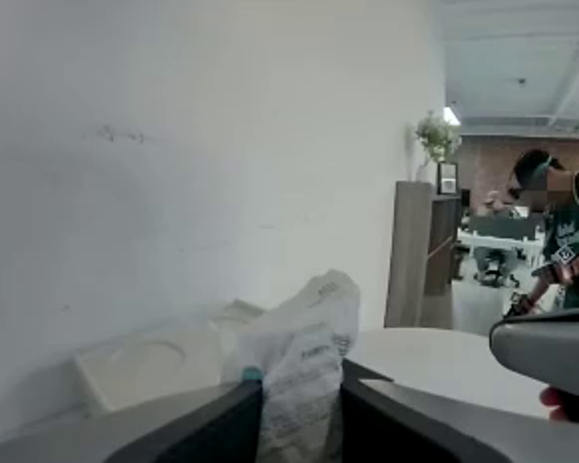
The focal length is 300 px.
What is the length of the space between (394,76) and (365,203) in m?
0.493

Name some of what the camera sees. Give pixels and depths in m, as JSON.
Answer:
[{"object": "white packet", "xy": [303, 334], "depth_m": 0.104}]

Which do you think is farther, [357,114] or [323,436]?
[357,114]

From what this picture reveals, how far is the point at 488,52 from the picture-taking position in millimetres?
2462

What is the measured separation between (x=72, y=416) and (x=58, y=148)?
0.302m

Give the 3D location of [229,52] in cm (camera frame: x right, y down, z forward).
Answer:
(-9.1, -26.9, 41.2)

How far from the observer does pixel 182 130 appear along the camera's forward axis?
37.3cm

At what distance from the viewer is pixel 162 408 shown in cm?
7.7

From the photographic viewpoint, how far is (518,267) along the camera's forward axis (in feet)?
10.448

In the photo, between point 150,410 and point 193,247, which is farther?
point 193,247

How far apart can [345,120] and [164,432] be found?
0.733m

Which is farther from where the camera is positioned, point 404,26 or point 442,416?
point 404,26

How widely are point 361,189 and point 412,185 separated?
300 mm

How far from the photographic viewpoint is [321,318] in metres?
0.109

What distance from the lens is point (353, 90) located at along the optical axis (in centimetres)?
71.5

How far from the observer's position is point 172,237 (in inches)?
15.02

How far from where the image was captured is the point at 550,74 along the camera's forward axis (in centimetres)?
255.5

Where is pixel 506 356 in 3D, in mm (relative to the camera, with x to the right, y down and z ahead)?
(115, 66, 131)
